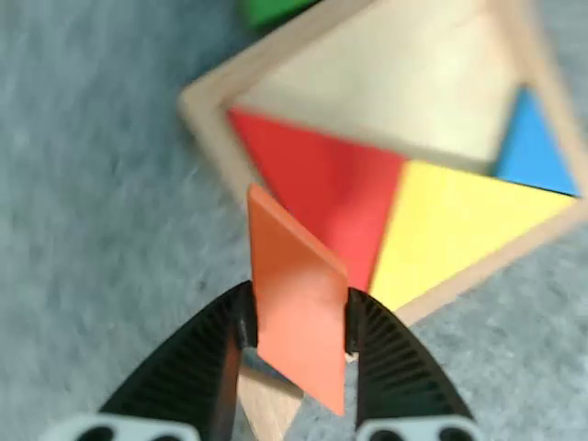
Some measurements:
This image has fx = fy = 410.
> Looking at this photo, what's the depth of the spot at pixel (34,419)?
6.7 in.
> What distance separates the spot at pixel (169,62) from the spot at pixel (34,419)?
6.1 in.
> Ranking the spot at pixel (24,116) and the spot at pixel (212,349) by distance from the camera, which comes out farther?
The spot at pixel (24,116).
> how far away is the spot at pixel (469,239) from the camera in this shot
6.3 in.
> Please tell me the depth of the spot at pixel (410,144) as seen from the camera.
6.3 in.
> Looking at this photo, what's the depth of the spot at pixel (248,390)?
6.6 in.
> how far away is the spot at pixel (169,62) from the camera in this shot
5.9 in.
